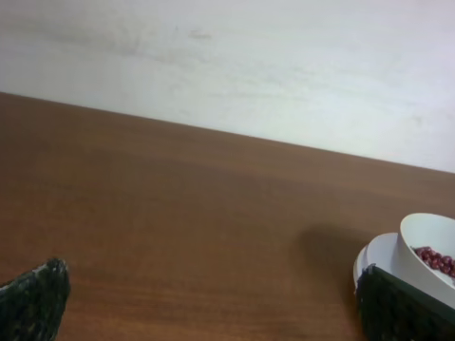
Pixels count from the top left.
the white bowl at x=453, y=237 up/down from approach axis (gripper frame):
down 0.133 m
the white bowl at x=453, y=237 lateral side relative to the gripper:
right
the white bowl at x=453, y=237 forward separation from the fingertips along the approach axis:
0.189 m
